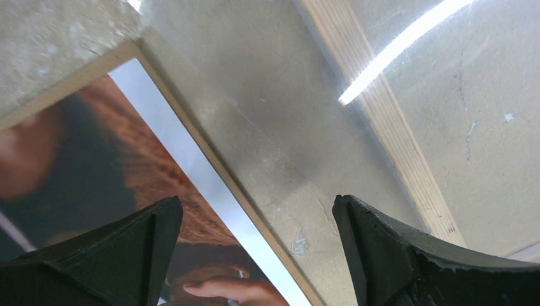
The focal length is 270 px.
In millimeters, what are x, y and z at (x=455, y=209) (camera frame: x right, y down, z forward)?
(130, 39, 195)

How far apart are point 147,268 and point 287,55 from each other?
0.373 feet

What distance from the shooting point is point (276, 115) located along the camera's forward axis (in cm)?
15.0

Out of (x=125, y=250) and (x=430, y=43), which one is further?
(x=430, y=43)

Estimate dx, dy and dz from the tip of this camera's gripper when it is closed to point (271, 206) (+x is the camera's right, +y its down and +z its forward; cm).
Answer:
(0.6, 0.9, 3.2)

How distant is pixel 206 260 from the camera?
195 mm

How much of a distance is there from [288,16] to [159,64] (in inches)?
2.61

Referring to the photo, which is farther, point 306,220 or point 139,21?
point 306,220

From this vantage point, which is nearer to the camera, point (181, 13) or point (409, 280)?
point (409, 280)

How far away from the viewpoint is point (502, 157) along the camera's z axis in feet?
0.58

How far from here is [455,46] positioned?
5.50 inches

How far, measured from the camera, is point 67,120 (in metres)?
0.14

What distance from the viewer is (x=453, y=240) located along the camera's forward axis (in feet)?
0.67

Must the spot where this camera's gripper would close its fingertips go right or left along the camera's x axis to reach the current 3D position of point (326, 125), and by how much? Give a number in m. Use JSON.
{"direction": "right", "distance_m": 0.038}

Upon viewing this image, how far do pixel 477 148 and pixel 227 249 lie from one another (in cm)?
17.7

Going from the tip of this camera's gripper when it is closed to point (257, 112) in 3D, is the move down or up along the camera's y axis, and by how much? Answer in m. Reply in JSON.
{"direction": "up", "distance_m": 0.048}

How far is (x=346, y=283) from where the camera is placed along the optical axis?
0.738ft

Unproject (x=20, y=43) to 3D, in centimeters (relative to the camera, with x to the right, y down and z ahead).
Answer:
(-11.6, -5.1, 12.4)

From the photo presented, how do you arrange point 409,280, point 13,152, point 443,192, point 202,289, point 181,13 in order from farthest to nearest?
point 202,289, point 443,192, point 13,152, point 181,13, point 409,280

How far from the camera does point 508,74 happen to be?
0.15 m

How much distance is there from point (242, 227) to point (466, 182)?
0.15m

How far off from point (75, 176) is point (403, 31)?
0.631 ft

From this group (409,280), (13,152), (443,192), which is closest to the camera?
(409,280)

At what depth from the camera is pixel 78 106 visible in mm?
134

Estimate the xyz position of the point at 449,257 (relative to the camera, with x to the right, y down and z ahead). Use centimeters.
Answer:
(4.4, 2.5, 6.7)

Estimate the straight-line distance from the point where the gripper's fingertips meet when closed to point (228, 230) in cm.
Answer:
4.7
